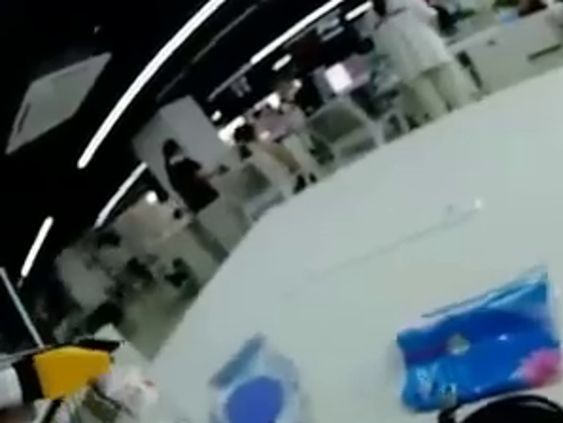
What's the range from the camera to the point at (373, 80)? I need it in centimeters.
321.3
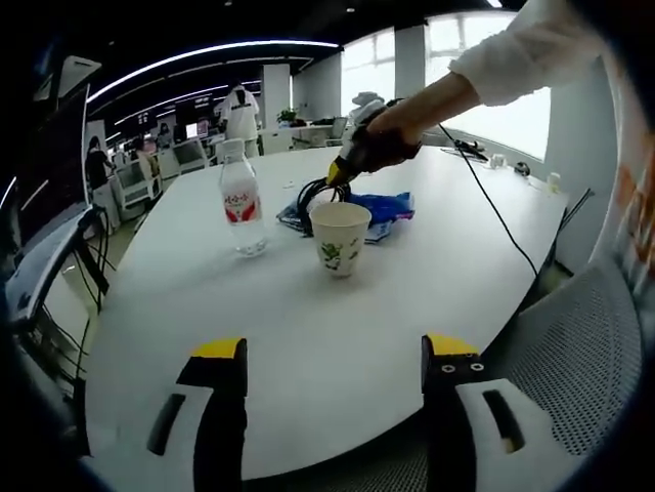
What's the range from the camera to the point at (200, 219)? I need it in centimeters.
43.5
